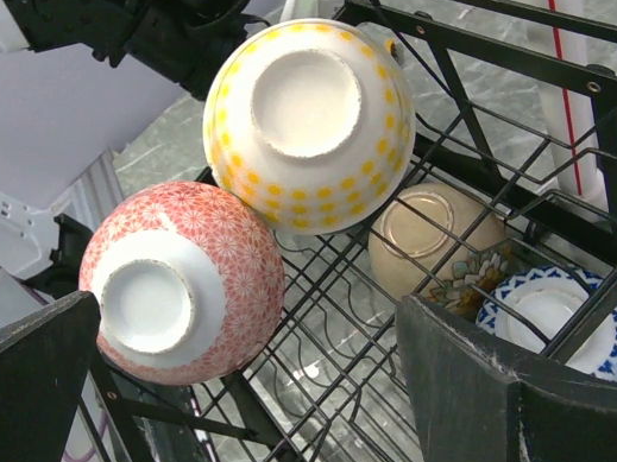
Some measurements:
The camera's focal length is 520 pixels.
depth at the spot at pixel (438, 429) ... 0.115 m.
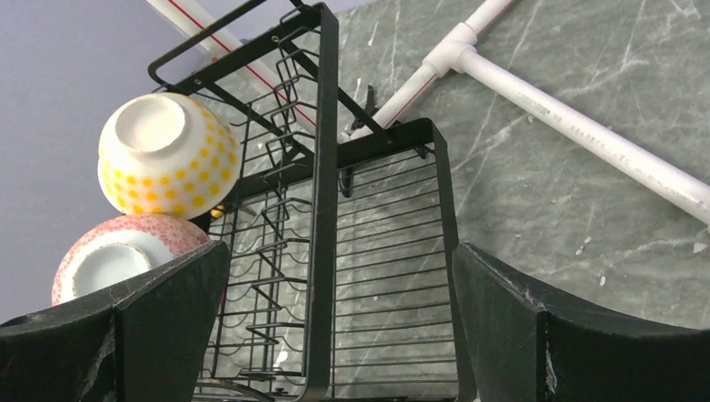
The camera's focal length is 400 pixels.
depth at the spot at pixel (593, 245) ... 0.361 m.
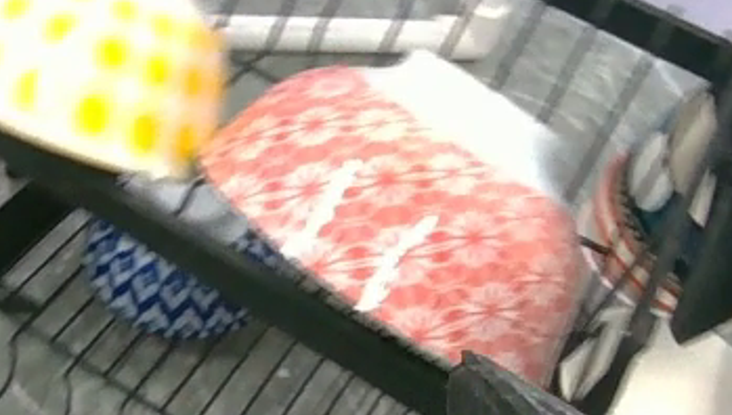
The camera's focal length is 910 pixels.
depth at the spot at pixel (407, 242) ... 0.211 m.
